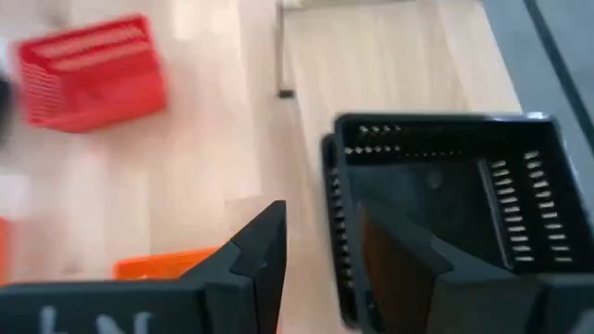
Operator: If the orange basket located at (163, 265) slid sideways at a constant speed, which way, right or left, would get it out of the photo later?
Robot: Right
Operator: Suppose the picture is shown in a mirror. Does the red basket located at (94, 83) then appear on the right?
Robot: Yes
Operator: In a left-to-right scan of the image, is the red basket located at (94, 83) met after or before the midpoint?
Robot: Before
